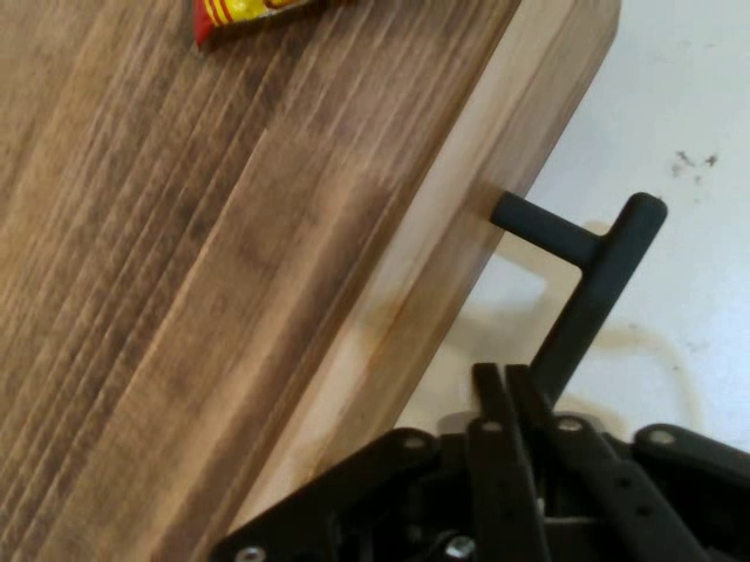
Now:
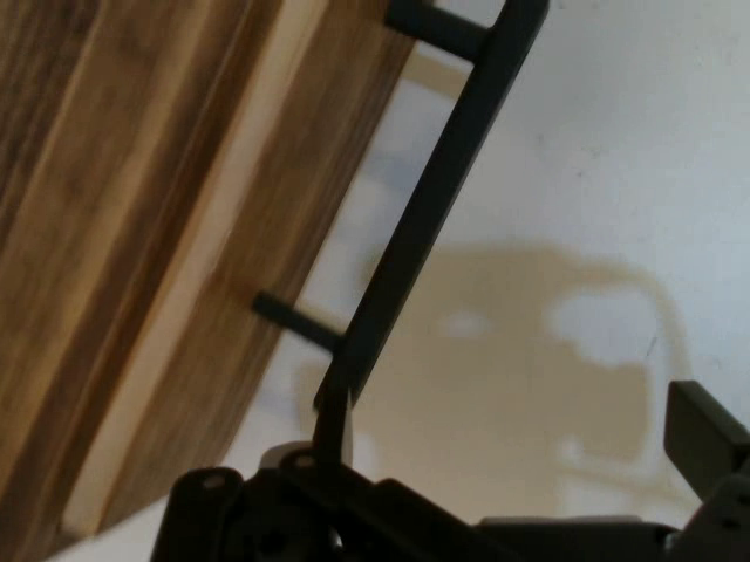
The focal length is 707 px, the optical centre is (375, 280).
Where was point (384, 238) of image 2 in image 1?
[461, 408]
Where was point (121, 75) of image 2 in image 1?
[238, 280]
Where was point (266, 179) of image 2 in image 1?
[368, 382]
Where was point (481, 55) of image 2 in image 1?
[591, 263]
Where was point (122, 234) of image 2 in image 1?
[222, 442]
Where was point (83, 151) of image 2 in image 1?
[191, 352]
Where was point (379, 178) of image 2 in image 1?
[459, 346]
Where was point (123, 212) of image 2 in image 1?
[226, 419]
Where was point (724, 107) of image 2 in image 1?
out of view
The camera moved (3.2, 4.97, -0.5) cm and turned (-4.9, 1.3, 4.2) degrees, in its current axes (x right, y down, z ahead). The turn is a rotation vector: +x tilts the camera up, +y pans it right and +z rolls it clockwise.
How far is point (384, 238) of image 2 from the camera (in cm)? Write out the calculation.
In image 1: (461, 408)
Lens distortion: small
With the camera's turn undone = (461, 408) rotated by (4.9, -1.3, -4.2) degrees = (451, 340)
Disparity in y = 340 − 238 = 102 px
Pixels from centre = 340 − 280 = 60 px
Depth = (focal length × move down − pixels from centre × move ahead) / disparity = (707 × 4.97 − 60 × (-0.5)) / 102 = (3513.79 − (-30)) / 102 = 3543.79 / 102 = 34.7 cm
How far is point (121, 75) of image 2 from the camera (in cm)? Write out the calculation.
In image 1: (238, 280)
Lens distortion: small
With the camera's turn undone = (238, 280) rotated by (4.9, -1.3, -4.2) degrees = (219, 230)
Disparity in y = 230 − 75 = 155 px
Pixels from centre = 230 − 280 = -50 px
Depth = (focal length × move down − pixels from centre × move ahead) / disparity = (707 × 4.97 − (-50) × (-0.5)) / 155 = (3513.79 − 25) / 155 = 3488.79 / 155 = 22.5 cm
